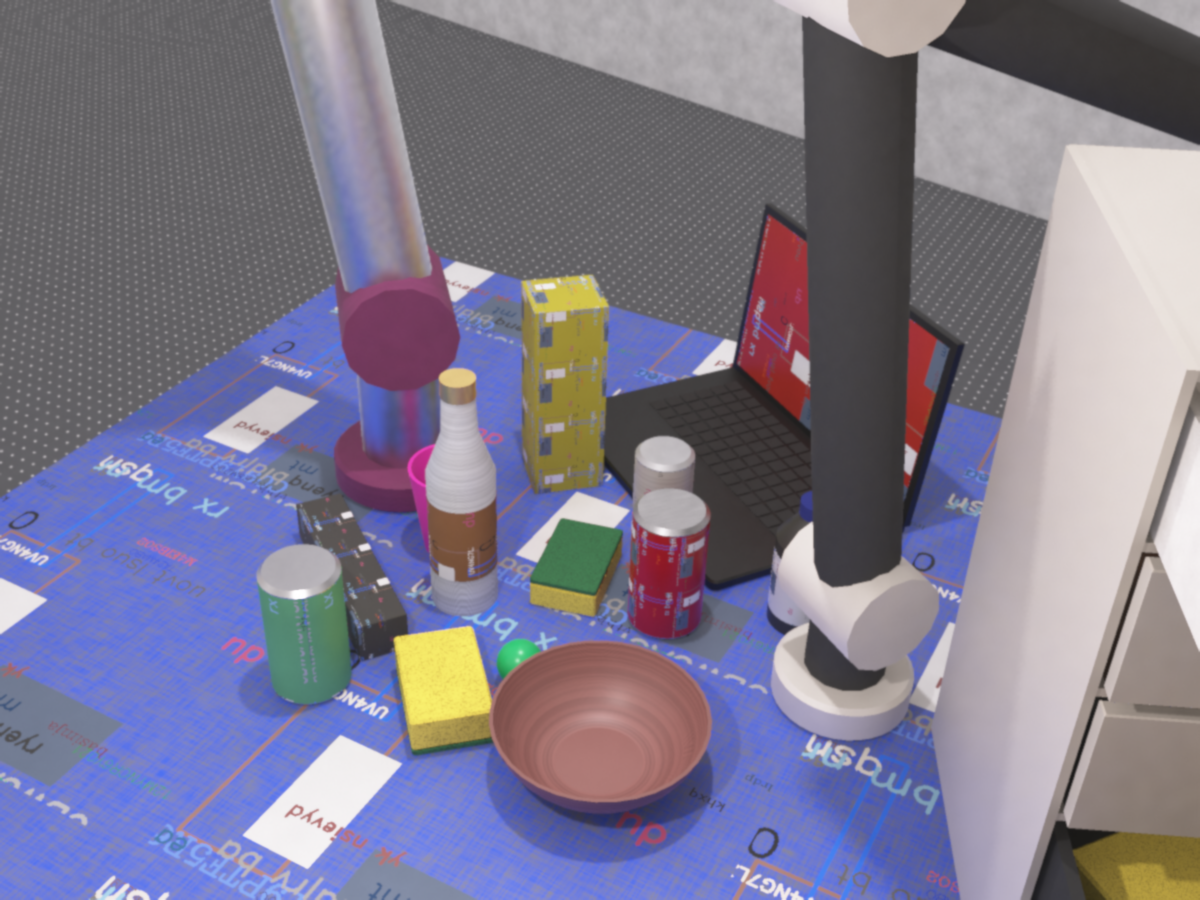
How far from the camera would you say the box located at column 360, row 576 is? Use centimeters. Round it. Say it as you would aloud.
one hundred twenty-one centimetres
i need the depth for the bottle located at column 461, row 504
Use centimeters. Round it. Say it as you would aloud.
one hundred sixteen centimetres
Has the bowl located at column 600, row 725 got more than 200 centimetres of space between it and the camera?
no
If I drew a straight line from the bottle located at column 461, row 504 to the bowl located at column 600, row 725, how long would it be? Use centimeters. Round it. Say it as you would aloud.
twenty-two centimetres
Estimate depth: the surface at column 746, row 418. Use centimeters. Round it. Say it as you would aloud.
one hundred forty-nine centimetres
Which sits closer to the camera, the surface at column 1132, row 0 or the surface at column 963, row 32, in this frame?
the surface at column 963, row 32
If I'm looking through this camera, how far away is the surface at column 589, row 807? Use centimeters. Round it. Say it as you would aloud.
one hundred centimetres
